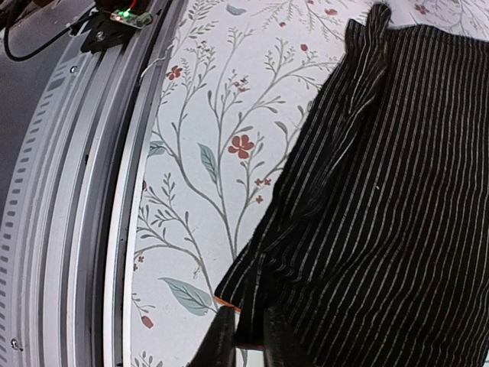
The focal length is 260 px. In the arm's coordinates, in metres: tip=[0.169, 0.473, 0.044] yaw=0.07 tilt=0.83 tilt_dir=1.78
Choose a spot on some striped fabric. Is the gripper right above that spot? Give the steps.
Striped fabric: pixel (367, 248)
Going straight down, the gripper lands at: (252, 312)
Offset right in the picture ~ 0.056 m
Offset up in the picture ~ 0.025 m
Picture right, in the arm's axes = (cos(yaw), sin(yaw)) = (cos(0.07), sin(0.07)) = (0.998, 0.070)
Picture up, in the arm's axes = (-sin(yaw), cos(yaw)) = (-0.070, 0.998)
Move = offset right * picture right + offset up * picture up = 0.056 * (0.998, 0.070) + 0.025 * (-0.070, 0.998) = (0.054, 0.029) m
Target = tip + move = (0.169, 0.473) + (0.054, 0.029) = (0.223, 0.502) m
Length of the move = sqrt(0.054**2 + 0.029**2) = 0.061 m
Lined up (within 0.02 m)? 0.061 >= 0.02, so no
